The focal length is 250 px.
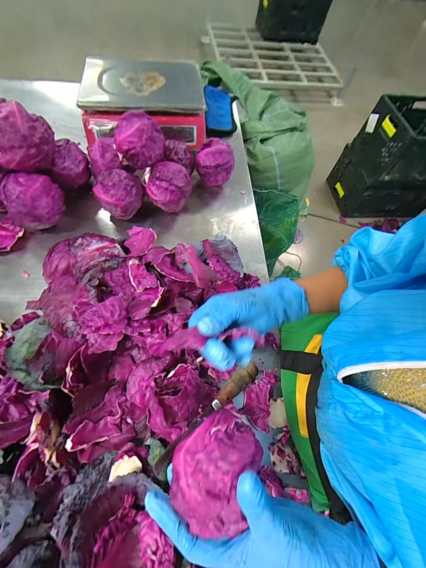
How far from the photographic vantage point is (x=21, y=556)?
29.5cm

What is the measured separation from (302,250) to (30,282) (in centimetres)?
145.9

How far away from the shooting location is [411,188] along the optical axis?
159.3 cm

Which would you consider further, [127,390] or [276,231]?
[276,231]

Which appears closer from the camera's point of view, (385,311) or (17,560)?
(385,311)

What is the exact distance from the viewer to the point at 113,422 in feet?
1.172

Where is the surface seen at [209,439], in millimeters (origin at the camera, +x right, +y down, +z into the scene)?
(-3, 150, 238)

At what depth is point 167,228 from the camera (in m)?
0.554

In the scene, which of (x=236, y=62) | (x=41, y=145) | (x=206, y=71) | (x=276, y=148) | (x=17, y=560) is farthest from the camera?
(x=236, y=62)

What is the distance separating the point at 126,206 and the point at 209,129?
36.9cm

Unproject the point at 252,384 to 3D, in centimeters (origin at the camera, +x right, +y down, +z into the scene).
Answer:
(6.6, 16.9, 41.7)

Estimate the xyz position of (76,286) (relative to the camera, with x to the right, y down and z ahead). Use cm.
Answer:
(-22.8, 0.5, 41.4)

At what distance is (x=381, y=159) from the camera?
1474mm

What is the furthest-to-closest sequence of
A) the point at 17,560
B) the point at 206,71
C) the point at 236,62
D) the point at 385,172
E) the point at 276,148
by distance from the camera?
the point at 236,62 → the point at 385,172 → the point at 206,71 → the point at 276,148 → the point at 17,560

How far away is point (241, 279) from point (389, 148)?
60.41 inches

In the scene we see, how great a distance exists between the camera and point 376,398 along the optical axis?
184 mm

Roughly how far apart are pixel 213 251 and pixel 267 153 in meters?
0.528

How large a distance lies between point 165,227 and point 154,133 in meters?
0.179

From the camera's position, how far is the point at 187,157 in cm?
56.3

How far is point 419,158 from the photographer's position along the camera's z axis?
4.570ft

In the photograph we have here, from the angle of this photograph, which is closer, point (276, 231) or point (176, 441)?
point (176, 441)

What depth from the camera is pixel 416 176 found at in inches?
59.22

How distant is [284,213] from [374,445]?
0.998 metres
